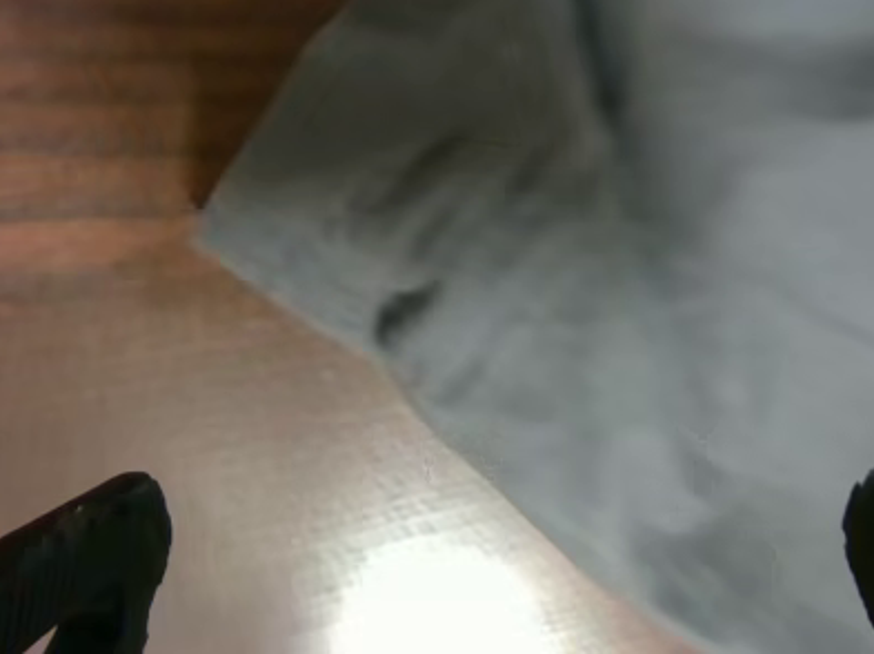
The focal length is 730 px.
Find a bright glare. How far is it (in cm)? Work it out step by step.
Pixel: (439, 599)
Edge pixels: (345, 597), (532, 597)
Size in the image = 532 - 345 = 187 px
True size ≈ 5.2 cm
Depth = focal length · true size / size in the image = 730 · 5.2 / 187 = 20.3 cm
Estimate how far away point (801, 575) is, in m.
0.23
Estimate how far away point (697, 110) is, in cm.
21.1
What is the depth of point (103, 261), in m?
0.18
